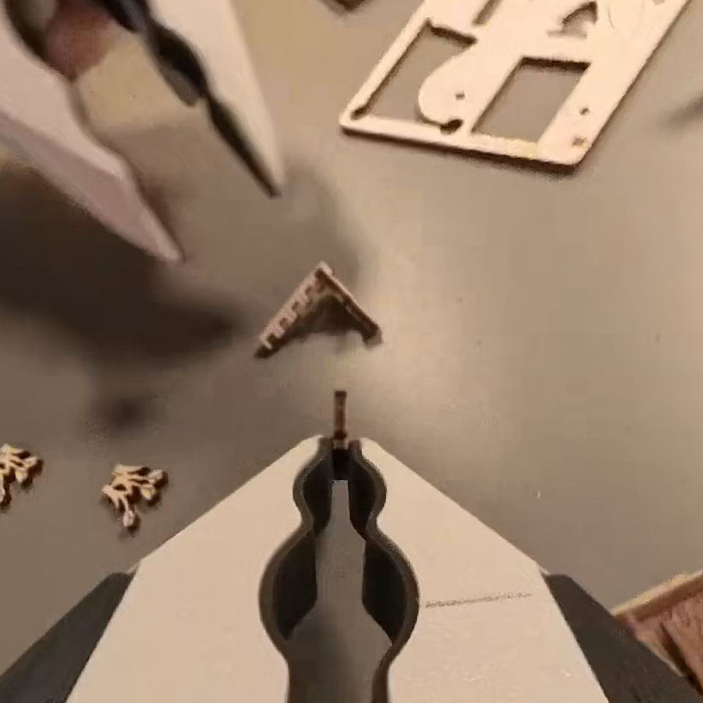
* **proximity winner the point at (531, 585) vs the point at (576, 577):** point at (531, 585)
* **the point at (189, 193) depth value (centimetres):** 28.1
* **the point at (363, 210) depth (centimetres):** 24.1
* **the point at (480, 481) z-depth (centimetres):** 17.0
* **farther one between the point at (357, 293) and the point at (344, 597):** point at (357, 293)
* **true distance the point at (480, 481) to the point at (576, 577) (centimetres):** 3.4
